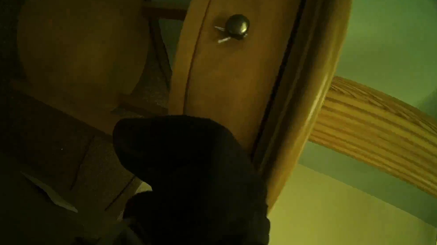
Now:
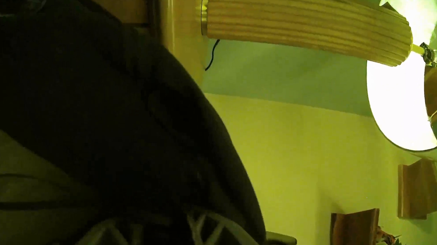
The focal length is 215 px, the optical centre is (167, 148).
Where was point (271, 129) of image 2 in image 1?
[333, 214]
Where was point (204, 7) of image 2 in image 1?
hidden
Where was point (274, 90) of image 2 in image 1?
[348, 173]
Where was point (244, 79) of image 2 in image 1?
[319, 153]
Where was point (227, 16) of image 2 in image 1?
[335, 127]
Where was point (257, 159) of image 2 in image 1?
[309, 244]
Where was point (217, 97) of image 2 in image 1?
hidden
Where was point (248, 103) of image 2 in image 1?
[315, 177]
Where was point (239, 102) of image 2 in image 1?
[306, 173]
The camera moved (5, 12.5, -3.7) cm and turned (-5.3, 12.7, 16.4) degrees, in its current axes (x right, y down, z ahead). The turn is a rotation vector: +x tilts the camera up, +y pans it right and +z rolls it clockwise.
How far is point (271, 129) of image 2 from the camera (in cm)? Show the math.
In image 1: (333, 214)
Lens distortion: too large to triangulate
Depth ≈ 115.5 cm
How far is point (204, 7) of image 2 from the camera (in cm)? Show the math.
In image 1: hidden, so can't triangulate
Depth ≈ 38.9 cm
